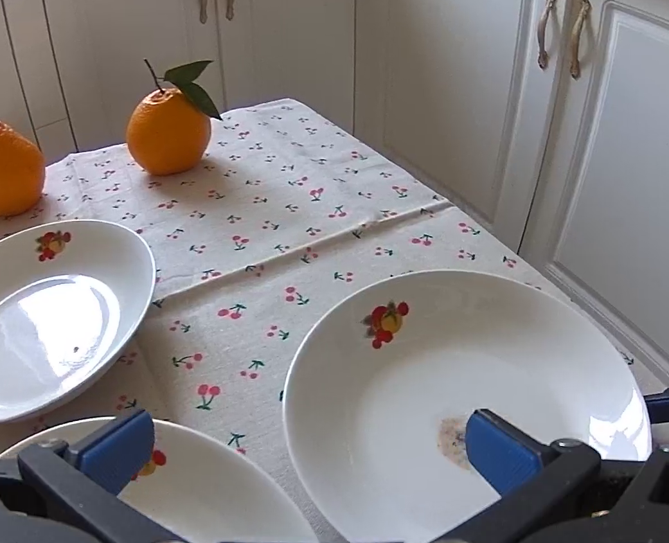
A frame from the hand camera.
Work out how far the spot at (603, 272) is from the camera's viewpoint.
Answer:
From where the picture was taken, the spot at (603, 272) is about 31.5 in away.
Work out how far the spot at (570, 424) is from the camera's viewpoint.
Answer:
From where the picture was taken, the spot at (570, 424) is about 8.9 in away.
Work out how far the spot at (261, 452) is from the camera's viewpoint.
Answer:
From where the picture was taken, the spot at (261, 452) is about 8.7 in away.
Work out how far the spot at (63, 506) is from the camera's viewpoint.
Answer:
From where the picture was taken, the spot at (63, 506) is about 2.7 in away.
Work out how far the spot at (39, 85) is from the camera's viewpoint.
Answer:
From where the picture was taken, the spot at (39, 85) is about 33.4 in away.
